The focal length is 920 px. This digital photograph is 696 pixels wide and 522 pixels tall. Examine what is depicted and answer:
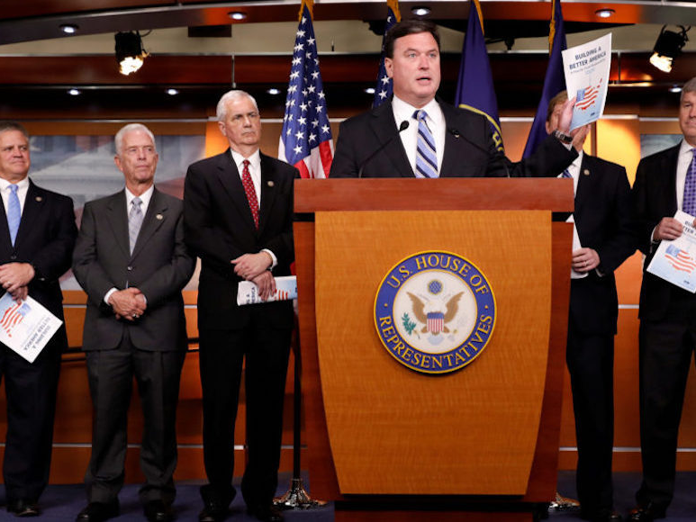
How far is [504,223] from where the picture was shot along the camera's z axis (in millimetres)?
2082

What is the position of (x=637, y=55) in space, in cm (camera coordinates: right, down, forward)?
(175, -124, 545)

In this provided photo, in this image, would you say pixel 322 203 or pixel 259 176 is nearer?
pixel 322 203

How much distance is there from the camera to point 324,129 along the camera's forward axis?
4850 mm

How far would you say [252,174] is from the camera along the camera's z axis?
438 centimetres

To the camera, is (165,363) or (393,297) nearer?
(393,297)

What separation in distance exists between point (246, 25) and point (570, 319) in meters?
3.37

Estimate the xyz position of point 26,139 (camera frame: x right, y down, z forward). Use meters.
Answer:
(-1.64, -0.62, 4.76)

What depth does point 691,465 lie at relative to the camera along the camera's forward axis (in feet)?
18.5

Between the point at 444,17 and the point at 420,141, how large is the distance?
2542 mm

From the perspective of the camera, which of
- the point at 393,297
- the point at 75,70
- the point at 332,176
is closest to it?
the point at 393,297

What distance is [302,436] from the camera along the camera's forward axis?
567 cm

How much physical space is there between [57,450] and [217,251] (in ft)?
7.53

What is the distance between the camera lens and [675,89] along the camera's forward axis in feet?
18.1

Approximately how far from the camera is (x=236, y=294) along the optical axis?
13.6ft

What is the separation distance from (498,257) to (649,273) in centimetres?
233

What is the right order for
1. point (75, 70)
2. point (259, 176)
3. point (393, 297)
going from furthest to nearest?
point (75, 70) > point (259, 176) > point (393, 297)

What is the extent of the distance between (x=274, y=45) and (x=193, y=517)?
329 cm

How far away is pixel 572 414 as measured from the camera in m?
5.70

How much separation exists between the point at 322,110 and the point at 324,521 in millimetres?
2098

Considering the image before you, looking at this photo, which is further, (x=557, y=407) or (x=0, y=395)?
(x=0, y=395)

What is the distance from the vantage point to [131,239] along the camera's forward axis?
4550mm

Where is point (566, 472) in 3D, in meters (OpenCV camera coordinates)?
(1.37, 1.33, 5.70)
